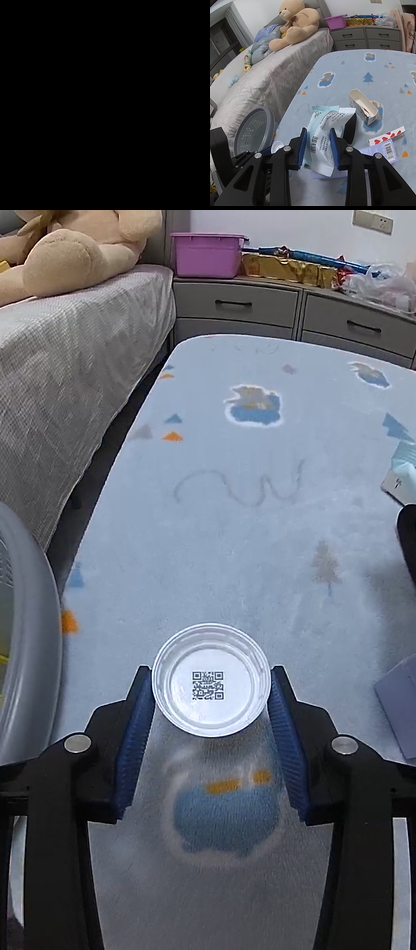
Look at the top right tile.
The depth of the black roll located at (349, 130) is 0.167 m.
The depth of the teddy bear located at (296, 24) is 0.947 m.
The depth of the open white carton located at (363, 106) is 0.178 m.
The depth of the point at (327, 71) is 0.374 m.
The depth of the point at (375, 69) is 0.278 m.
The depth of the point at (243, 121) is 0.376 m.
The distance of the point at (243, 121) from the teddy bear located at (296, 24) is about 1.259 m.
